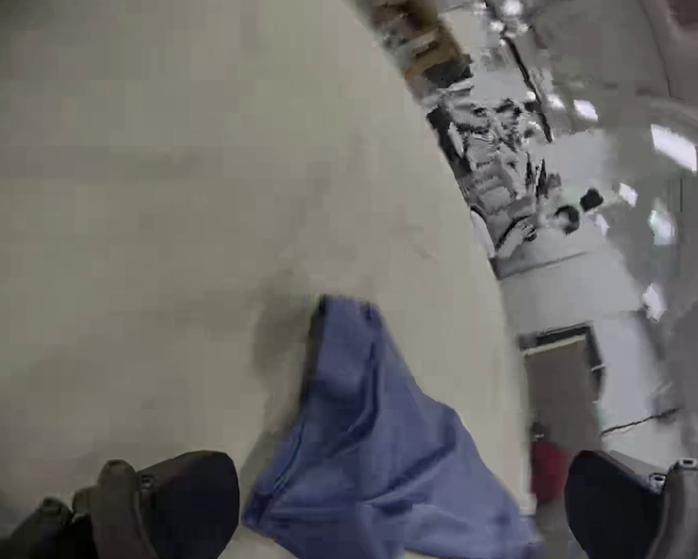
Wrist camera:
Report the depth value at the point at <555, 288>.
275.6 cm

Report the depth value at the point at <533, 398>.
108.3 cm

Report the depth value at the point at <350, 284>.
21.9 cm

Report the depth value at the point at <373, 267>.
25.6 cm

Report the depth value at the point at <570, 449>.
78.8 cm

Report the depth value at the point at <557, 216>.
210.6 cm

